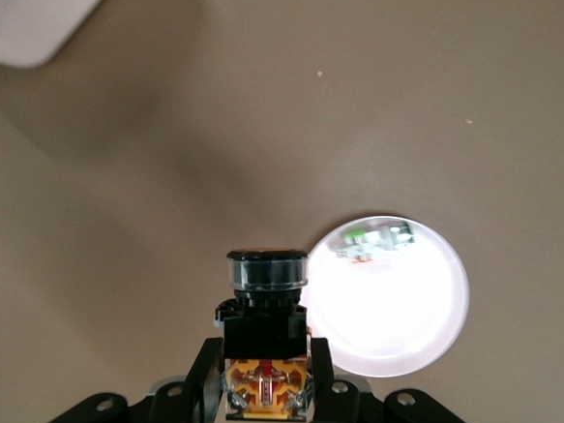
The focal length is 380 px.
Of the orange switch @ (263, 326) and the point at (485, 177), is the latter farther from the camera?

yes

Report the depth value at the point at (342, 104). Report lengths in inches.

Roughly 15.9 in.

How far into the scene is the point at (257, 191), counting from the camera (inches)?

The depth is 16.6 in.

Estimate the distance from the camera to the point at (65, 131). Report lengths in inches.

Close to 16.9 in.

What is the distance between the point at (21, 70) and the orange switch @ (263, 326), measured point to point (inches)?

That's roughly 17.7 in.

